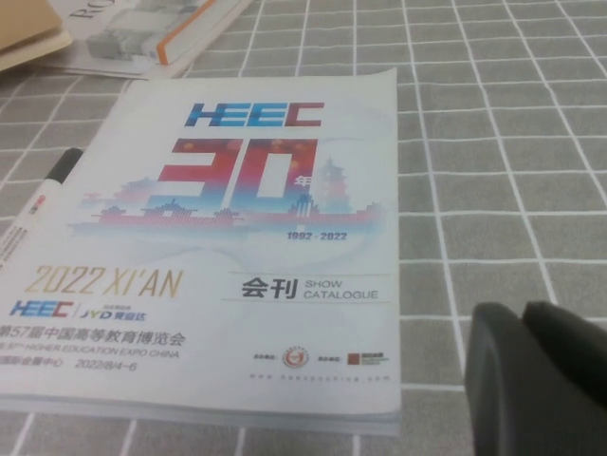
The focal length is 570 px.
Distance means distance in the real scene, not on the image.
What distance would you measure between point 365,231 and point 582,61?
0.268 meters

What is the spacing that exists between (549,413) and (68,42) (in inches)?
20.31

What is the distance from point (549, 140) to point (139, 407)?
300 millimetres

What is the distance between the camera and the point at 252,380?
0.828 ft

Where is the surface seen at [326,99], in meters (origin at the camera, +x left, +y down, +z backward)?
(-0.023, -0.102, -0.431)

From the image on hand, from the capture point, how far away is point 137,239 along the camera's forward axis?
0.329m

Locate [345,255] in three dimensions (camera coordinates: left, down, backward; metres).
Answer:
(-0.027, 0.011, -0.305)

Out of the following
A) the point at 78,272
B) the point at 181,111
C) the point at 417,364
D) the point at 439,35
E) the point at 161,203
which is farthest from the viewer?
the point at 439,35

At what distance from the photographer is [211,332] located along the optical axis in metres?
0.274

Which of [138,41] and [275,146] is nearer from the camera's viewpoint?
[275,146]

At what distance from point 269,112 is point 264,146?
45 mm

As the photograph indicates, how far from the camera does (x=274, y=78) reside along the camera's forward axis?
46.0cm

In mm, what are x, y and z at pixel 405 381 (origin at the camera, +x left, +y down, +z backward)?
(-48, 64, -251)

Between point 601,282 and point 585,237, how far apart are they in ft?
0.110

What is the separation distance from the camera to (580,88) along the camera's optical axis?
42.4 cm

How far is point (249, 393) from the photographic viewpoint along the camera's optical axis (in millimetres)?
248

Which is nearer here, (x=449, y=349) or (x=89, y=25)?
(x=449, y=349)

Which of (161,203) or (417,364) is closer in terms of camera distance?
(417,364)

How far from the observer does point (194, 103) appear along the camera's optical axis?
0.441 meters

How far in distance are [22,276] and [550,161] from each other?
318mm

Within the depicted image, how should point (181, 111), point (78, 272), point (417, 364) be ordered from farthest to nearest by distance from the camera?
point (181, 111) > point (78, 272) > point (417, 364)

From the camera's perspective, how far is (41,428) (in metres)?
0.248

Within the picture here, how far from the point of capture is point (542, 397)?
7.9 cm
